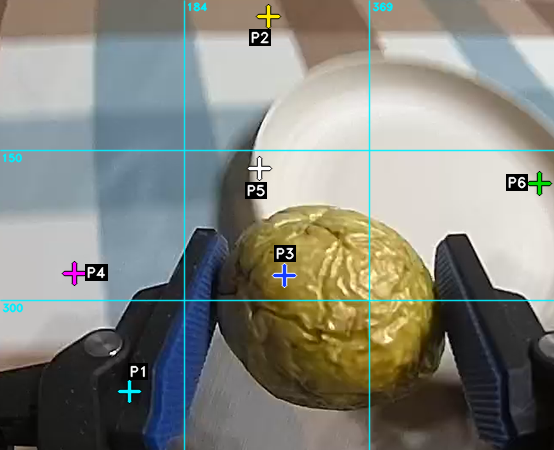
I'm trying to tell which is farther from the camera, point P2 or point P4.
Point P2 is the more distant one.
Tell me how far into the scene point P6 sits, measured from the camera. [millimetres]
291 mm, roughly.
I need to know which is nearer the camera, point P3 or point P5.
Point P3 sits closer.
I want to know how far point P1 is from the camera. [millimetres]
The depth is 81 mm.
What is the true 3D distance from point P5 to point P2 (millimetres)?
About 164 mm apart.
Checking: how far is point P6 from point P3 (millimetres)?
approx 247 mm
